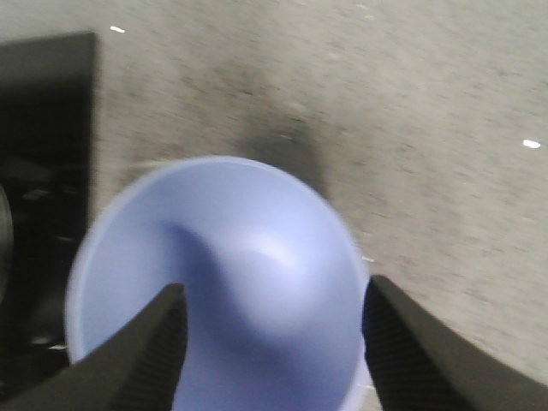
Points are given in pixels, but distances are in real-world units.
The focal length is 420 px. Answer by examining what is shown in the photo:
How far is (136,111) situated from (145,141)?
26 mm

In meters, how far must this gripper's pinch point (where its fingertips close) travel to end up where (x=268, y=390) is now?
0.131

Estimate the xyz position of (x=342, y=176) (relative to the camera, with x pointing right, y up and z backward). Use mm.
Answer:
(43, 13, -275)

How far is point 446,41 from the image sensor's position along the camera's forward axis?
28.4cm

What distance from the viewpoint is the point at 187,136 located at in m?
0.301

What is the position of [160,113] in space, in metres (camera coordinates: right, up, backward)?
(-0.086, 0.061, -0.309)

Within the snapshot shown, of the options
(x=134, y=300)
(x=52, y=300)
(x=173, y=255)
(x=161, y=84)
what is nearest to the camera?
(x=134, y=300)

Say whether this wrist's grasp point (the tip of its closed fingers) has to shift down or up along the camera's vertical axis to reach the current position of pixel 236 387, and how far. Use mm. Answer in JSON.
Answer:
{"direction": "down", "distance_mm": 75}

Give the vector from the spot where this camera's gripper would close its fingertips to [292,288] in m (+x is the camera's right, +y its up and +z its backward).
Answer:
(0.008, -0.023, -0.133)

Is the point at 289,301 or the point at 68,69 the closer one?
the point at 289,301

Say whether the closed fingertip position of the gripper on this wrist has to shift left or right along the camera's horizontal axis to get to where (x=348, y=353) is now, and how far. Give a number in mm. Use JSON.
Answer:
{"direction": "right", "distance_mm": 32}

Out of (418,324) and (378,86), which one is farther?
(378,86)

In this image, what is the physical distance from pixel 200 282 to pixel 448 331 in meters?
0.202

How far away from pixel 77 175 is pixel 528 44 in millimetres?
320

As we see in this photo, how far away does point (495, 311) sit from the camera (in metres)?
0.242

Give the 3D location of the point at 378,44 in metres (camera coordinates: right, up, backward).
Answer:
(0.070, 0.105, -0.291)

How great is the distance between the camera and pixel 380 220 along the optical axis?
0.867 feet

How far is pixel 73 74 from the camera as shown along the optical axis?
32.6cm

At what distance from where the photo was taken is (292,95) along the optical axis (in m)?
0.294

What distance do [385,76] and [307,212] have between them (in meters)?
0.128

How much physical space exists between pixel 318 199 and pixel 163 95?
17.0 cm

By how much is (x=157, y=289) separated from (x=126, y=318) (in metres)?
0.024

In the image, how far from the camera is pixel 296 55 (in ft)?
0.986

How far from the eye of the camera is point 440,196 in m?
0.261

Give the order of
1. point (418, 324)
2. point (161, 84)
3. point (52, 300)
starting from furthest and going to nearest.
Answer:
1. point (161, 84)
2. point (52, 300)
3. point (418, 324)

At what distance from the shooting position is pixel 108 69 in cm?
32.6

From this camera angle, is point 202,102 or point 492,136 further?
point 202,102
